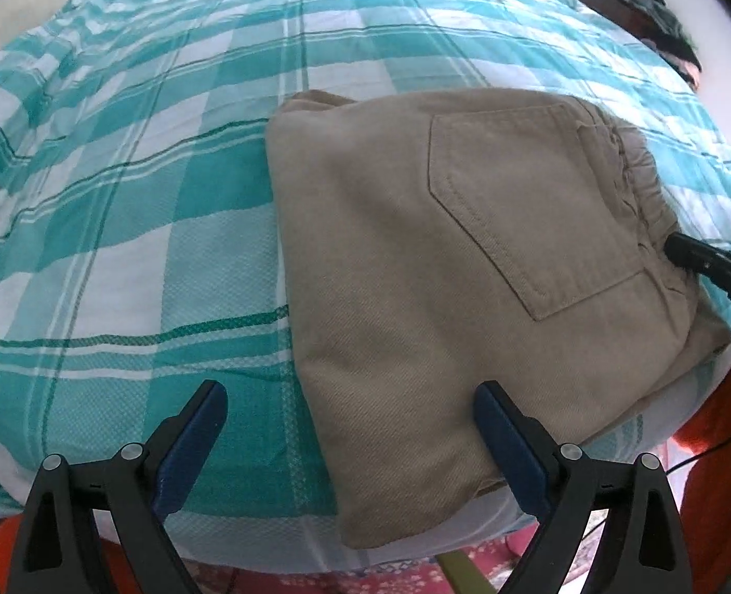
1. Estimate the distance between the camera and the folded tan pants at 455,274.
0.128 meters.
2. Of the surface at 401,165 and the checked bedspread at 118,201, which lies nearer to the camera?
The surface at 401,165.
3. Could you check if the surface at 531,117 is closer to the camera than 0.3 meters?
Yes.
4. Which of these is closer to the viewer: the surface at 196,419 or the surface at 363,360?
The surface at 196,419.
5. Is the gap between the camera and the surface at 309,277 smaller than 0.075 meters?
No.
